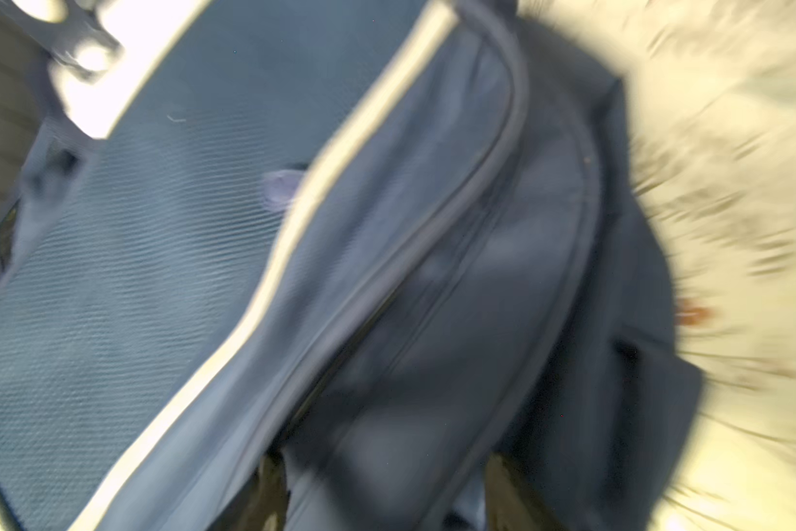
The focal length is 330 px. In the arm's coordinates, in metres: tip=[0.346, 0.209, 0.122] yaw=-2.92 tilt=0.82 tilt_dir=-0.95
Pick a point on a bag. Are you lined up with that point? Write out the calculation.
Bag: pixel (156, 368)
Going straight down, the gripper lands at: (455, 424)
Error right in the image ≈ -0.076 m
Error up in the image ≈ 0.028 m
Image right, in the arm's axes = (cos(yaw), sin(yaw)) = (cos(-2.92), sin(-2.92)) = (-0.976, -0.220)
Image up, in the arm's axes = (-sin(yaw), cos(yaw)) = (0.220, -0.976)
Move = error right × image right + error up × image up = -0.076 × (-0.976, -0.220) + 0.028 × (0.220, -0.976) = (0.080, -0.011) m
Goal = tip + move = (0.346, 0.209) + (0.080, -0.011) = (0.426, 0.198) m
Length of the move = √(0.080² + (-0.011)²) = 0.081 m
Lined up (within 0.02 m)? 0.081 ≥ 0.02, so no
